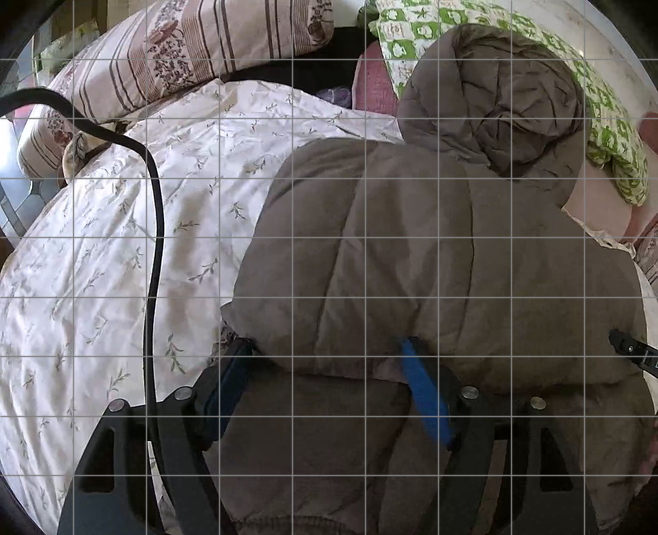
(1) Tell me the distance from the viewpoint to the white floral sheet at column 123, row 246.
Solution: ~6.9 in
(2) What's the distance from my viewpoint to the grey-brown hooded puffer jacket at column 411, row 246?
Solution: ~4.3 in
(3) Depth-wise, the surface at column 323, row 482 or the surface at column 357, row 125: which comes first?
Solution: the surface at column 323, row 482
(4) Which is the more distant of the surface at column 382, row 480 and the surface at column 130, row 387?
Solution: the surface at column 130, row 387
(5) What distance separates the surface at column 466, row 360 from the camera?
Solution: ~3.6 in
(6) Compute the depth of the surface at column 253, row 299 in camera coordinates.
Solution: ~4.3 in
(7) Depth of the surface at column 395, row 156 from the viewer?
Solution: ~6.0 in
